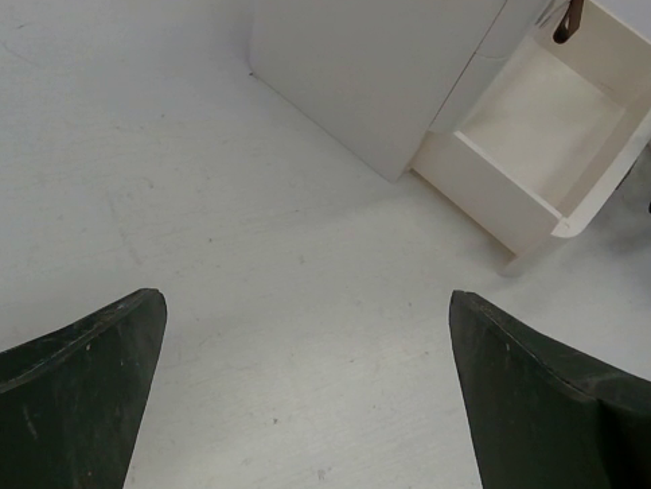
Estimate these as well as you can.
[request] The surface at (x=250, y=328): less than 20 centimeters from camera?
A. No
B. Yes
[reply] A.
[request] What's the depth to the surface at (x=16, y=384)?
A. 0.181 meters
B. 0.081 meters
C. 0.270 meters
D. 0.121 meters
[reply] B.
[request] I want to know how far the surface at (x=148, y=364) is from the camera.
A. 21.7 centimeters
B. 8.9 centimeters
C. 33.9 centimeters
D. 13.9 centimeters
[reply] D.
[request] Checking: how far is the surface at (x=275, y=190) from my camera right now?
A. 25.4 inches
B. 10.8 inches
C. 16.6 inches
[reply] C.
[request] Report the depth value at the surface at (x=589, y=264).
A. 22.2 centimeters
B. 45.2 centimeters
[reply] B.
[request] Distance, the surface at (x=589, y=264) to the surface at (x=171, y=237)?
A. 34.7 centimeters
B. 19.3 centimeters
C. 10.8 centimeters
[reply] A.
